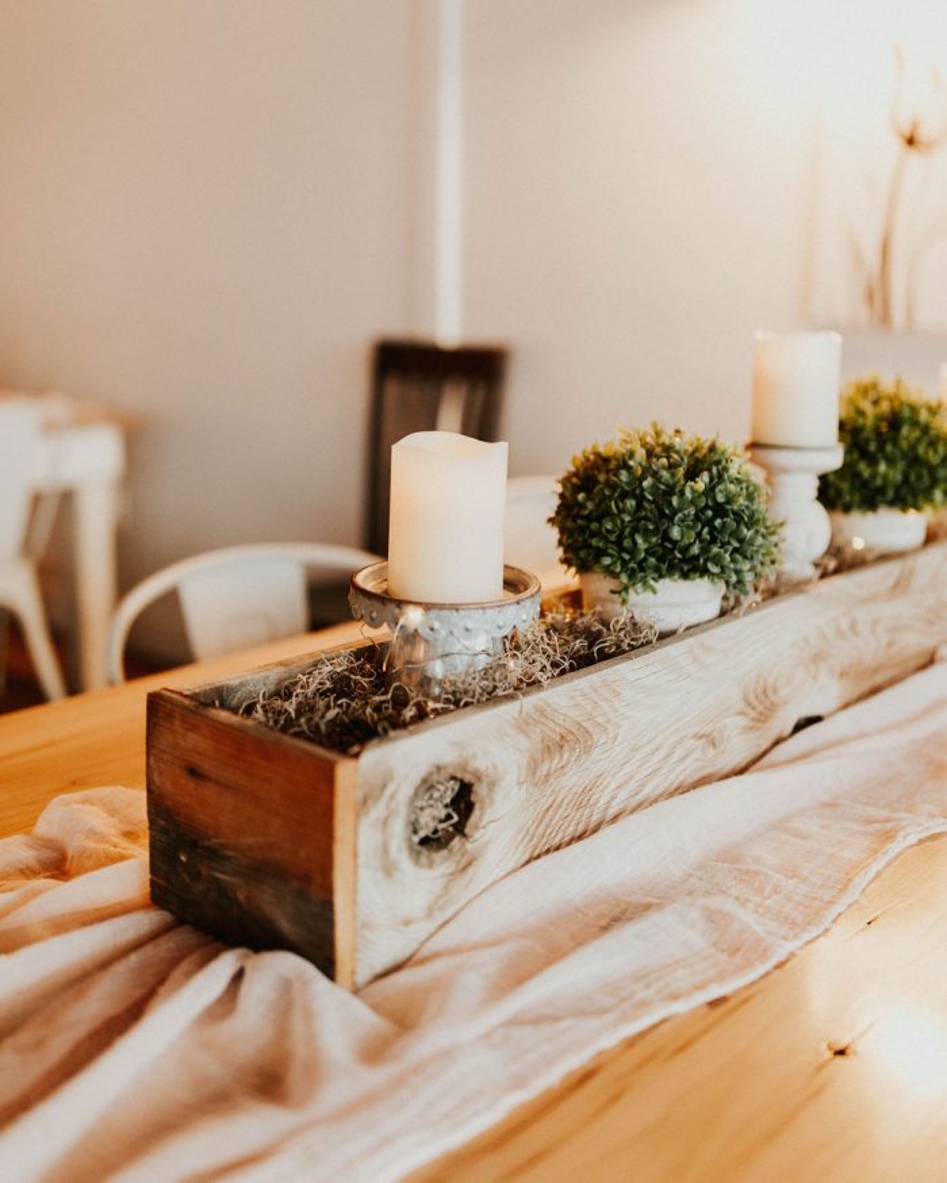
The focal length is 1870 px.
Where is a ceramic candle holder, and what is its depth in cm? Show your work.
Location: (443, 626)
Edge pixels: (356, 619), (537, 617)
Span in pixels = √((537 − 356)² + (619 − 617)²) = 181 px
True span ≈ 10.7 cm
Distance from the camera = focal length × true span ÷ span in pixels = 1870 × 10.7 ÷ 181 = 110.5 cm
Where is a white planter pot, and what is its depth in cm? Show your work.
Location: (658, 602)
Edge pixels: (582, 595), (720, 605)
Span in pixels = √((720 − 582)² + (605 − 595)²) = 138 px
True span ≈ 9.2 cm
Distance from the camera = focal length × true span ÷ span in pixels = 1870 × 9.2 ÷ 138 = 124.7 cm
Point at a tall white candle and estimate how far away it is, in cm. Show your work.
Location: (447, 518)
Edge pixels: (445, 603), (448, 431)
Span in pixels = √((448 − 445)² + (603 − 431)²) = 172 px
True span ≈ 10.1 cm
Distance from the camera = focal length × true span ÷ span in pixels = 1870 × 10.1 ÷ 172 = 109.8 cm
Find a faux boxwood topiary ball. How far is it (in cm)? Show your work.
Location: (666, 513)
Edge pixels: (560, 496), (777, 532)
Span in pixels = √((777 − 560)² + (532 − 496)²) = 220 px
True span ≈ 14.4 cm
Distance from the camera = focal length × true span ÷ span in pixels = 1870 × 14.4 ÷ 220 = 122.4 cm
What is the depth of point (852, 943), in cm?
108.3
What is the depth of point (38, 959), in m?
1.013
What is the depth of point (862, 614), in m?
1.436
